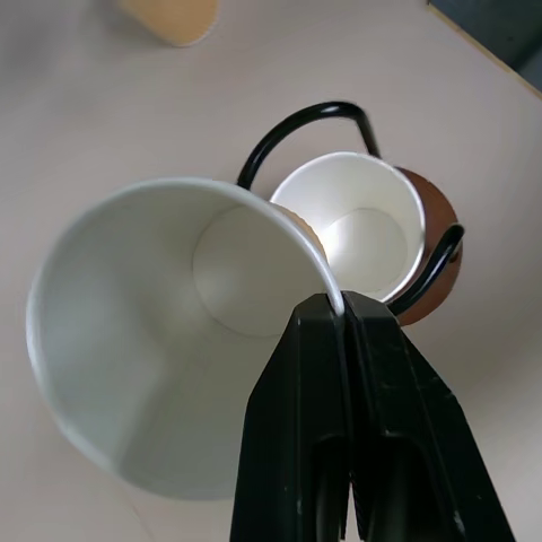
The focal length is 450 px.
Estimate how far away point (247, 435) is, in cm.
6.2
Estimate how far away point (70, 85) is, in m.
0.35
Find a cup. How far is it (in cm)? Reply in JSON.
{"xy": [165, 294], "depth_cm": 14.2}
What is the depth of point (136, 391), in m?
0.12
